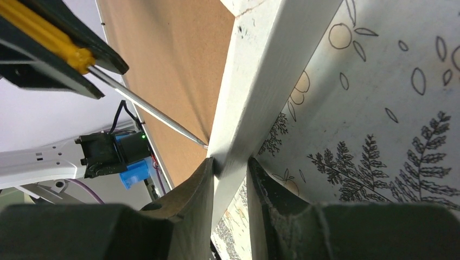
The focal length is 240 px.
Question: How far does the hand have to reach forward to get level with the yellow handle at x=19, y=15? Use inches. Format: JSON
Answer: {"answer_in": 2.0}

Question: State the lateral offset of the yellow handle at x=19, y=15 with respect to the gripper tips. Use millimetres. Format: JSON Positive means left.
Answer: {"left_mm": 116}

